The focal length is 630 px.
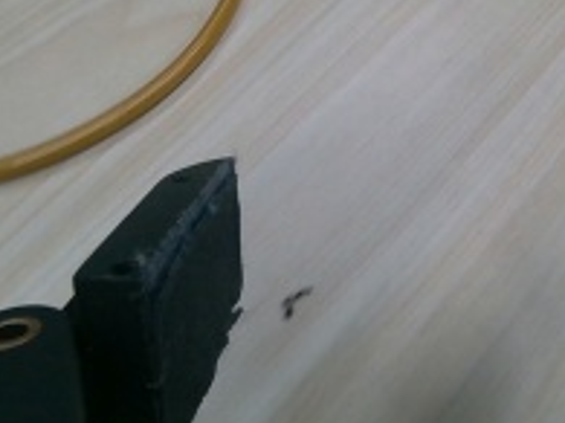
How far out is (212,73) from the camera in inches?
6.94

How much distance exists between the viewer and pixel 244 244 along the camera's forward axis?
0.494 feet

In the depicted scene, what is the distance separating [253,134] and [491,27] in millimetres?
76

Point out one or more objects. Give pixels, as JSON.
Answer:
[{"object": "base ring", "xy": [30, 1]}]

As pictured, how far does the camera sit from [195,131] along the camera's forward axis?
0.552ft

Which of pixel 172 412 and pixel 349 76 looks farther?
pixel 349 76

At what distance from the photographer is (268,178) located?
0.524 feet

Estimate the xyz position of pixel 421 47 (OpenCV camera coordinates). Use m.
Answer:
(0.040, -0.047, 0.173)

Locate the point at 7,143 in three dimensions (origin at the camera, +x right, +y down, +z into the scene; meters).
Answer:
(-0.069, -0.018, 0.172)

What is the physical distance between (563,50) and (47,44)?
14.7 cm

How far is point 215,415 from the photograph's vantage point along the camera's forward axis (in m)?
0.135

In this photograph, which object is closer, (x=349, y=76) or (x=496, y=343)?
(x=496, y=343)

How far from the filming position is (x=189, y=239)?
0.082 metres

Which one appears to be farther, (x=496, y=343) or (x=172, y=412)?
(x=496, y=343)

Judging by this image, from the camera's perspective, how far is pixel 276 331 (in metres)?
0.142

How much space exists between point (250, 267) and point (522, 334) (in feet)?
0.207

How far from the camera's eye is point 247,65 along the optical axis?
0.579 feet

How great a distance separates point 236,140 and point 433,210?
0.054 meters
